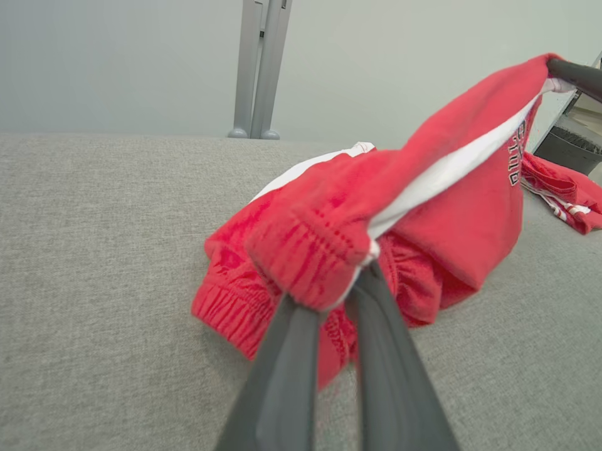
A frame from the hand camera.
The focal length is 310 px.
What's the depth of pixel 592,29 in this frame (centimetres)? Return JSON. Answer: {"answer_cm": 75.1}
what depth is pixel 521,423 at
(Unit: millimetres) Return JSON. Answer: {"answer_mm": 152}
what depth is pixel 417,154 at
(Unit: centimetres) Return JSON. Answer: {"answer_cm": 9.9}
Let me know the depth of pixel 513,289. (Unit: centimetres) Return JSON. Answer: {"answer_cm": 22.5}
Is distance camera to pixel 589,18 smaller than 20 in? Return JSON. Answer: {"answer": false}
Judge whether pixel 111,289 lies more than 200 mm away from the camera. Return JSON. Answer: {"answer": false}
